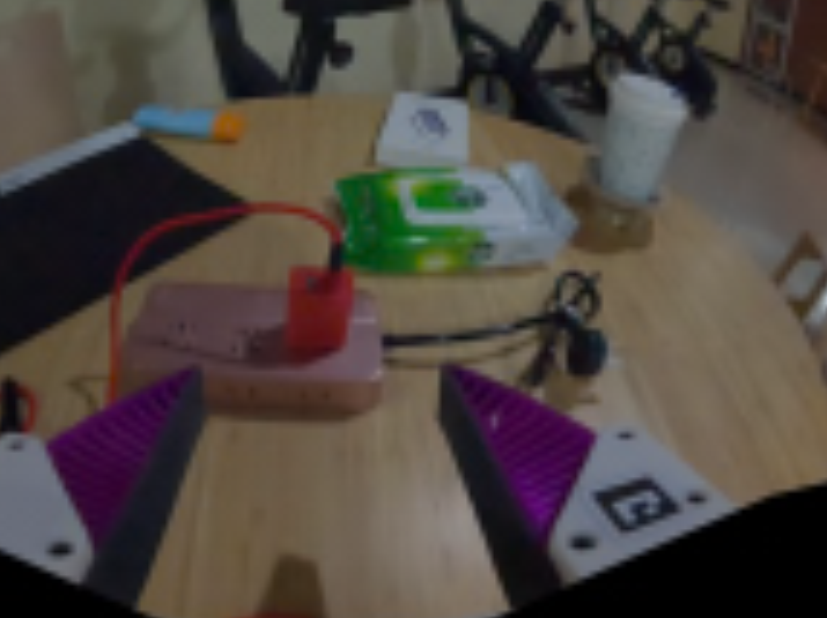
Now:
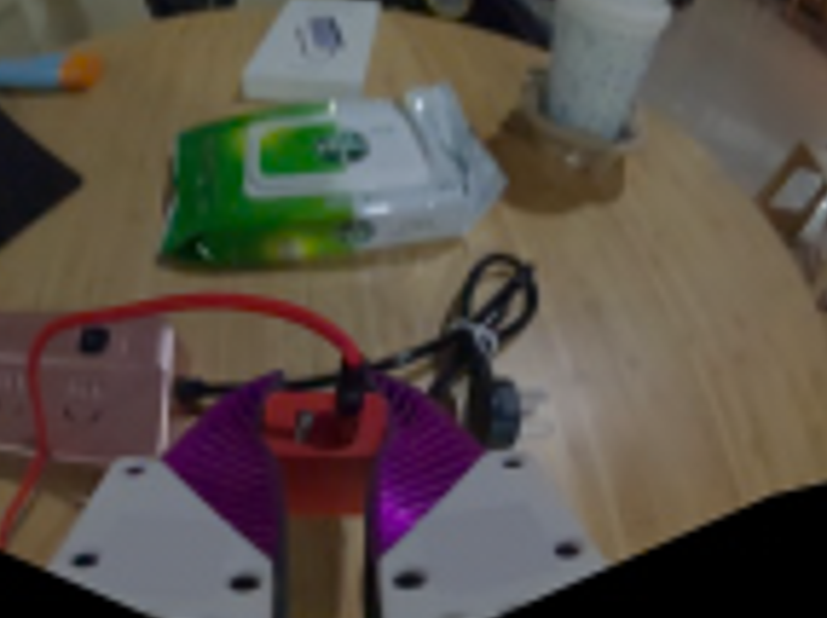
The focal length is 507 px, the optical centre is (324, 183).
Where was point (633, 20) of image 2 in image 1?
[664, 116]
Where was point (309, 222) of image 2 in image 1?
[450, 244]
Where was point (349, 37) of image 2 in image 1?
[452, 126]
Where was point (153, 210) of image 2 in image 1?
[320, 233]
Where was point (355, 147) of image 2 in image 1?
[478, 196]
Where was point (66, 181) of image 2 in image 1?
[238, 209]
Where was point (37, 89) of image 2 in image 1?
[186, 136]
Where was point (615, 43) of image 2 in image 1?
[650, 133]
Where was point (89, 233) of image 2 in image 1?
[270, 245]
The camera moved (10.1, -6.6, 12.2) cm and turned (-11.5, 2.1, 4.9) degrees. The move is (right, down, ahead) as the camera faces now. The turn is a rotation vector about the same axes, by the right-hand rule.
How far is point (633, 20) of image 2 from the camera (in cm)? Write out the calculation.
Same point in image 1: (664, 116)
Lens distortion: too large to triangulate
Depth by eye ≈ 27.4 cm
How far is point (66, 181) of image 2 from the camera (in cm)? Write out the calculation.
Same point in image 1: (238, 209)
Lens distortion: too large to triangulate
Depth by eye ≈ 36.1 cm
